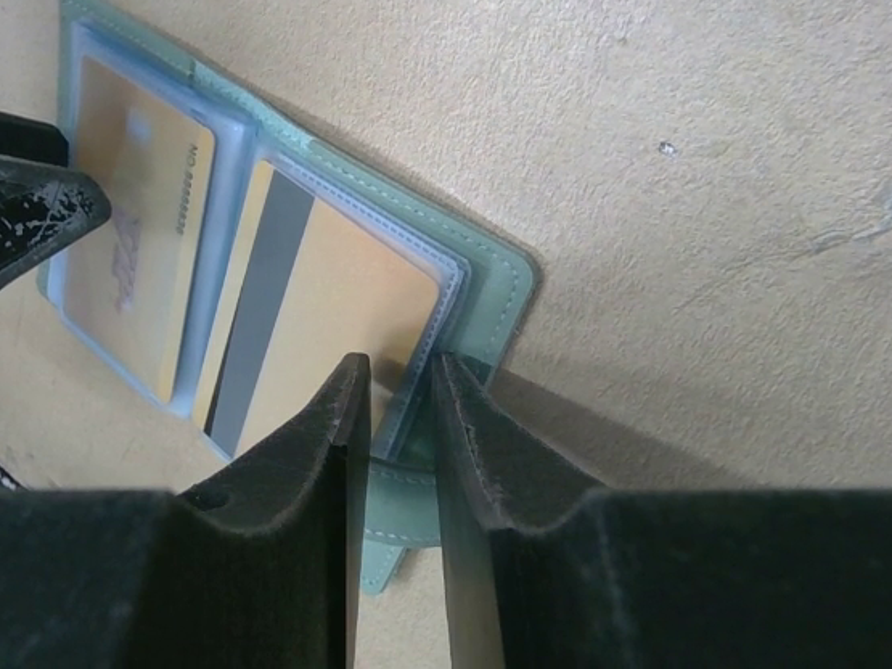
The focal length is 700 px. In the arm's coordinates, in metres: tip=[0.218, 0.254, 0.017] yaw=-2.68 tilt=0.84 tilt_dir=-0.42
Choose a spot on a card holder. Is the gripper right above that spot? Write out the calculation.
Card holder: pixel (497, 270)
Spot straight below the gripper: (412, 360)
Gap right in the image ~ 0.019 m
Gap up in the image ~ 0.022 m
Image right, in the arm's axes = (cos(yaw), sin(yaw)) = (cos(-2.68), sin(-2.68)) = (-0.895, -0.445)
Image up, in the arm's axes = (-sin(yaw), cos(yaw)) = (0.445, -0.895)
Move = gap right * image right + gap up * image up = 0.019 * (-0.895, -0.445) + 0.022 * (0.445, -0.895) = (-0.007, -0.028) m
Target = tip + move = (0.218, 0.254) + (-0.007, -0.028) = (0.211, 0.226) m
Length of the move = sqrt((-0.007)**2 + (-0.028)**2) = 0.029 m
Lined up (within 0.02 m)? 0.029 >= 0.02, so no
